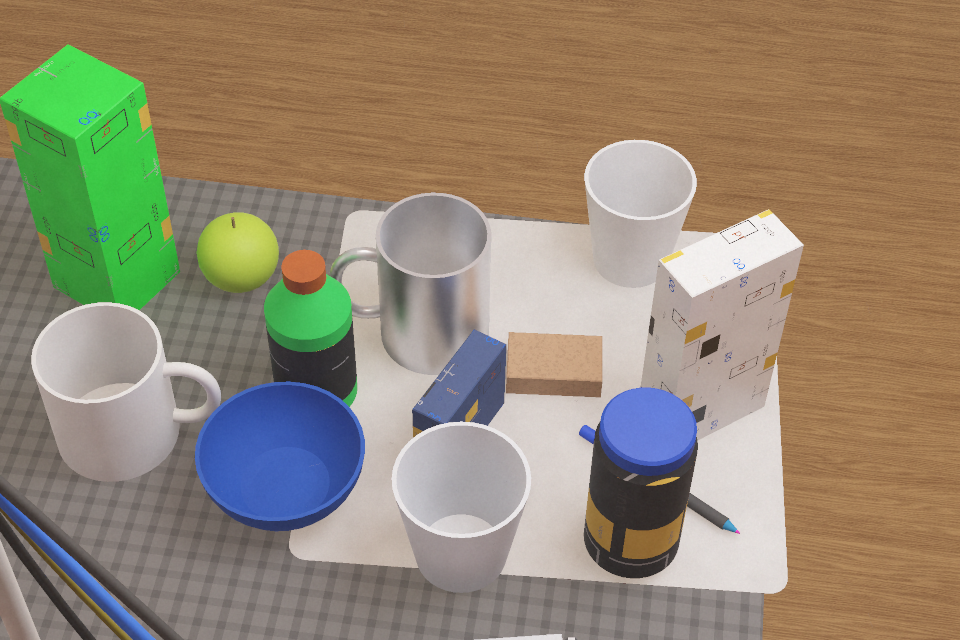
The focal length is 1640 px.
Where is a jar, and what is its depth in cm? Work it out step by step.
Pixel: (640, 482)
Endpoints: (590, 476), (689, 489)
Span in the image = √((689 − 590)² + (489 − 476)²) = 100 px
Real span ≈ 6.5 cm
Depth = focal length × real span / span in the image = 1640 × 6.5 / 100 = 106.6 cm
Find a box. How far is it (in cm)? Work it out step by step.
Pixel: (554, 364)
Endpoints: (507, 362), (601, 366)
Span in the image = √((601 − 507)² + (366 − 362)²) = 94 px
Real span ≈ 7.0 cm
Depth = focal length × real span / span in the image = 1640 × 7.0 / 94 = 122.1 cm
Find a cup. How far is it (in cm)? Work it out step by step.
Pixel: (461, 499)
Endpoints: (443, 424), (494, 579)
Span in the image = √((494 − 443)² + (579 − 424)²) = 163 px
Real span ≈ 11.2 cm
Depth = focal length × real span / span in the image = 1640 × 11.2 / 163 = 112.7 cm
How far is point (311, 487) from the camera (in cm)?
117.5
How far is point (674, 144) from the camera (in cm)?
239.6
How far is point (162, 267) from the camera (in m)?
1.283
